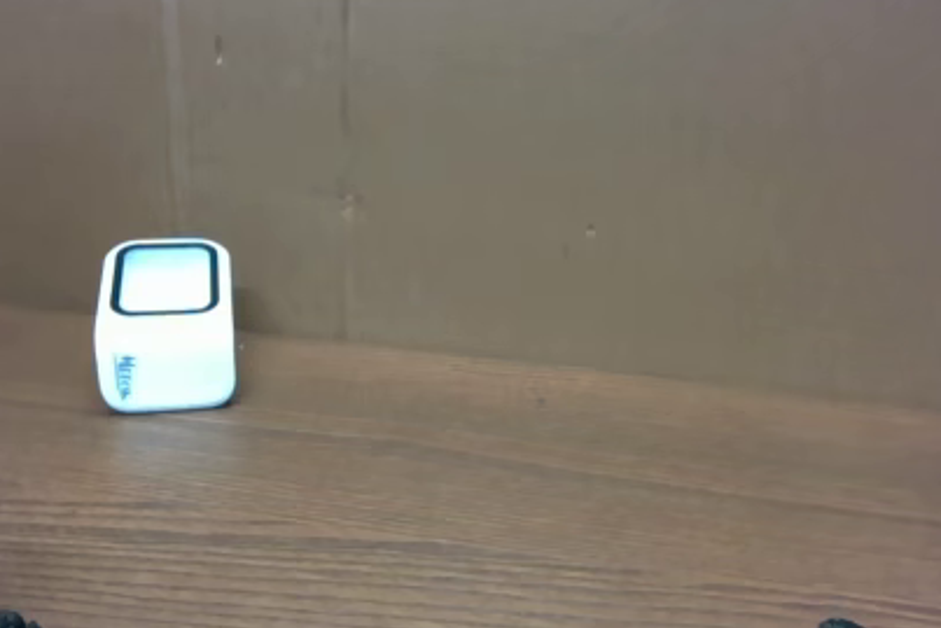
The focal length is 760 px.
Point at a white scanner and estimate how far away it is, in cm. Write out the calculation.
Pixel: (169, 323)
Endpoints: (95, 329), (235, 321)
Span in pixels = √((235 − 95)² + (329 − 321)²) = 140 px
Actual span ≈ 9.0 cm
Distance = focal length × actual span ÷ span in pixels = 760 × 9.0 ÷ 140 = 48.9 cm
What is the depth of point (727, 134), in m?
0.538
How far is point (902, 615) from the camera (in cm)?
37.6
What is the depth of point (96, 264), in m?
0.667
